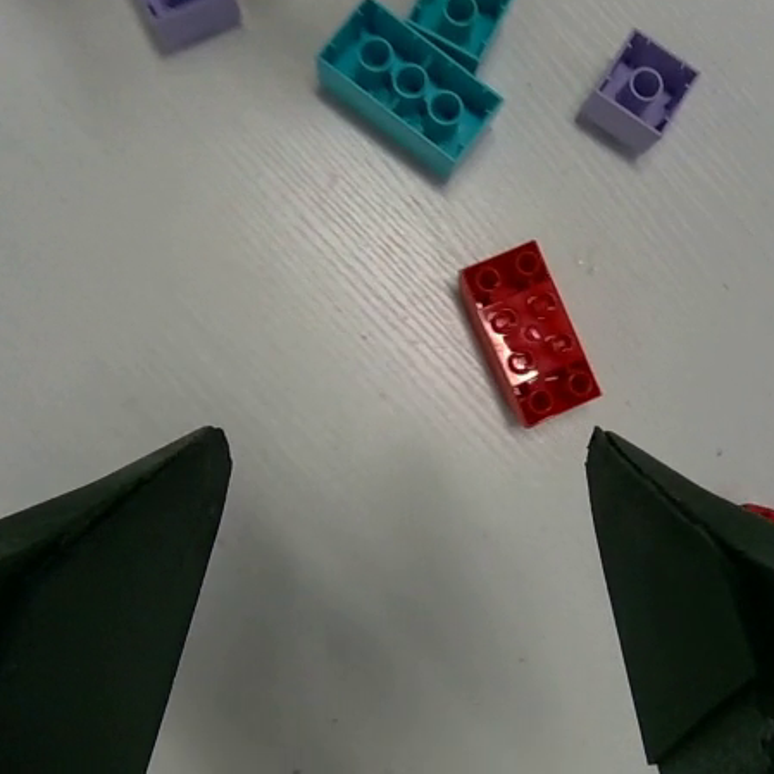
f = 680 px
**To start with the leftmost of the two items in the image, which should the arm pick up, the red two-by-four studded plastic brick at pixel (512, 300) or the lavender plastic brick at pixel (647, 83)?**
the red two-by-four studded plastic brick

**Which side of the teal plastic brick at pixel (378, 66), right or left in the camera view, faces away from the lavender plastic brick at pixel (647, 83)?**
left

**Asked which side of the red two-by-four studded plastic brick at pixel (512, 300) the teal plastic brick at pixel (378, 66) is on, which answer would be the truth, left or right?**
left

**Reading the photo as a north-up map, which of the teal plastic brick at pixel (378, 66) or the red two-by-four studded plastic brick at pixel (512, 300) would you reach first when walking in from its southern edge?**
the red two-by-four studded plastic brick

